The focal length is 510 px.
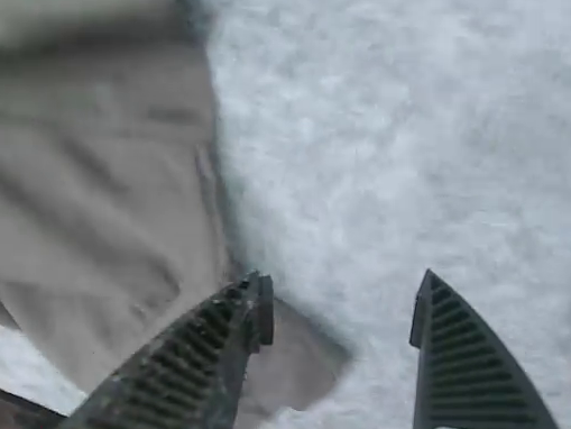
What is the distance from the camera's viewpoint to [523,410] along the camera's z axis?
0.084 meters

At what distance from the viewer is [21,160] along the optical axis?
0.639 feet

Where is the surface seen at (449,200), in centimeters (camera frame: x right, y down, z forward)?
(6.0, -0.5, 18.6)

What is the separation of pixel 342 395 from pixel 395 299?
0.064m

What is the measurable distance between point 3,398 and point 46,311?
6.4 centimetres

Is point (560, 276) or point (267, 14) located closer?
point (267, 14)

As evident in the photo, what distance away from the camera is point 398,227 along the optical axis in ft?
0.635

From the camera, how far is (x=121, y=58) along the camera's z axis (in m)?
0.172

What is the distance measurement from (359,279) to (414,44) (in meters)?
0.094

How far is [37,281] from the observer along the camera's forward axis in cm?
22.4

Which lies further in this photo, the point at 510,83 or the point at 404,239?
the point at 404,239

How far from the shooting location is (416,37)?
0.524 feet

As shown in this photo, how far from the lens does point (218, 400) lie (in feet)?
0.316

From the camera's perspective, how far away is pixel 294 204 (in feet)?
0.634

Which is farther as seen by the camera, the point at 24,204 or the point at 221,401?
the point at 24,204

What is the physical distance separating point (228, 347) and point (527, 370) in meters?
0.176

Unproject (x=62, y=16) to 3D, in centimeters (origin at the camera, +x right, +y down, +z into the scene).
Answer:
(-7.1, -6.3, 16.7)

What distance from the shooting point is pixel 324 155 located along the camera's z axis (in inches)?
7.17

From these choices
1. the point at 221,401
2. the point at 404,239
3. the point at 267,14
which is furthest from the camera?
the point at 404,239

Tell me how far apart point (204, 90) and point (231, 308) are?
86 mm

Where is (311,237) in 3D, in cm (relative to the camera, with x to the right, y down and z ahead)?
(1.0, 0.9, 20.0)

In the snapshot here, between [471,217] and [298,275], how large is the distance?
0.235ft

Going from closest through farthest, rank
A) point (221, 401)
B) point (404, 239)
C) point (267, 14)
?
1. point (221, 401)
2. point (267, 14)
3. point (404, 239)
